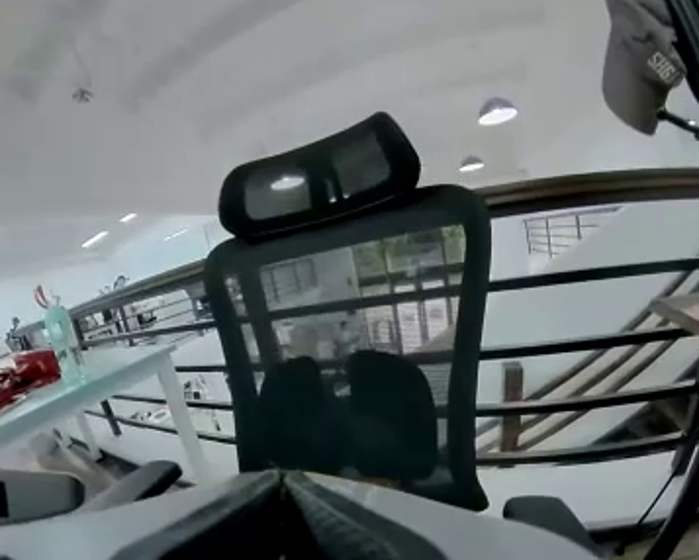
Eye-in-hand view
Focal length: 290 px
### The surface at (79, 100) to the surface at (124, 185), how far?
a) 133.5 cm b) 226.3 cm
a)

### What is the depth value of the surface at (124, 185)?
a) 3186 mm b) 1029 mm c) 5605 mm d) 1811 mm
a)

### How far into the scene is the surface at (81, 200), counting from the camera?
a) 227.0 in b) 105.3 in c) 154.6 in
b)

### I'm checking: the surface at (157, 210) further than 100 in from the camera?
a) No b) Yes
b)

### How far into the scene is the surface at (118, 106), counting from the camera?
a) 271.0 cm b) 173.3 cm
a)

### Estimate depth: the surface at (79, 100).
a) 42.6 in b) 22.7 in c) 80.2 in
c)

